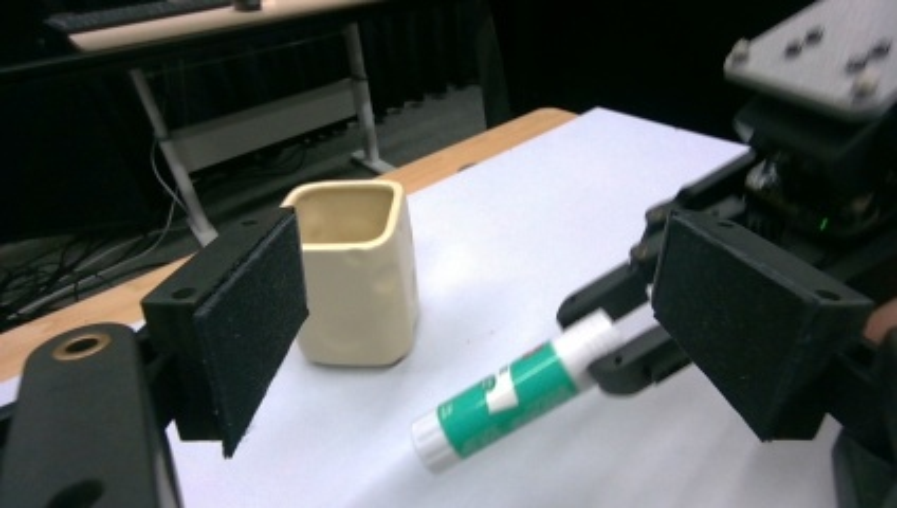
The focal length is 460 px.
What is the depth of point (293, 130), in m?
1.79
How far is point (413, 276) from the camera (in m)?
0.33
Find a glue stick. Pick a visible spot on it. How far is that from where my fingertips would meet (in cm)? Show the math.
Where the fingertips would meet: pixel (490, 280), depth ~ 11.2 cm
Glue stick: pixel (523, 388), depth ~ 18.1 cm
Forward = object depth - fingertip depth = 18.1 - 11.2 = 6.9 cm
Right of the fingertips ~ 2.0 cm
Down from the fingertips ~ 4.7 cm
Total distance = sqrt(forward**2 + right**2 + down**2) = sqrt(6.9**2 + 2.0**2 + 4.7**2) = 8.6 cm
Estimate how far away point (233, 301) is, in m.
0.08
